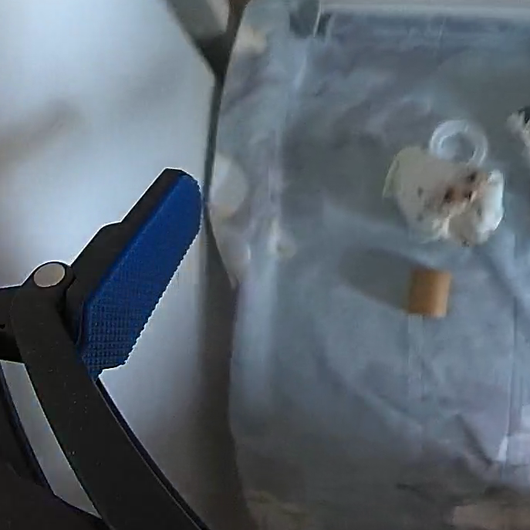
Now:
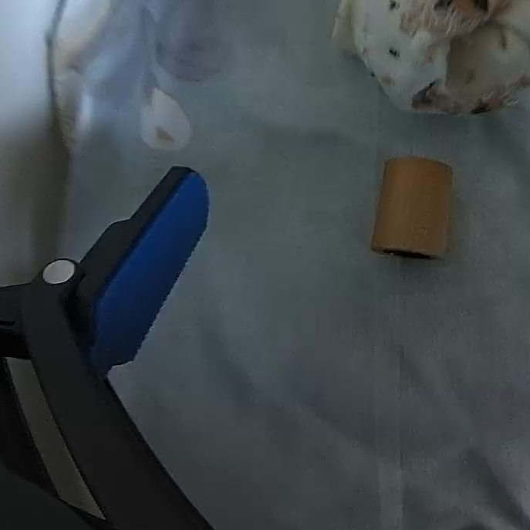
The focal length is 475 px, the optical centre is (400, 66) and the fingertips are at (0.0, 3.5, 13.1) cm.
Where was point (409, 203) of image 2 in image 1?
[426, 288]
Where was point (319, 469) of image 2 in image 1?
[376, 425]
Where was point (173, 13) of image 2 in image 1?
[281, 176]
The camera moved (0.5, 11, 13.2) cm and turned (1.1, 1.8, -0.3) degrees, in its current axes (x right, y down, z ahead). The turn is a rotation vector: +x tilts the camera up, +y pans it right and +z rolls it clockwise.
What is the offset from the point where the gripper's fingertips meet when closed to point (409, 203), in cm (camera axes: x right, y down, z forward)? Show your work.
Same point in image 1: (426, 288)
Lens distortion: too large to triangulate
Depth: about 16.2 cm
Right of the camera = (x - centre x) * depth / focal length = (409 - 400) * 16.2 / 475 = 0.3 cm
Down from the camera = (y - centre y) * depth / focal length = (203 - 66) * 16.2 / 475 = 4.7 cm
Offset = (right, down, depth) - fingertips = (0.3, 4.7, 16.2) - (0.0, 3.5, 13.1) = (0.3, 1.2, 3.1) cm
Between the fingers? no
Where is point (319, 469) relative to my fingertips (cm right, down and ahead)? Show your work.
Same point in image 1: (376, 425)
Lens distortion: too large to triangulate
Depth: about 12.4 cm
Right of the camera: about -3.0 cm
Down from the camera: about 14.7 cm
Offset = (right, down, depth) - fingertips = (-3.0, 14.7, 12.4) - (0.0, 3.5, 13.1) = (-3.0, 11.2, -0.7) cm
Between the fingers? no
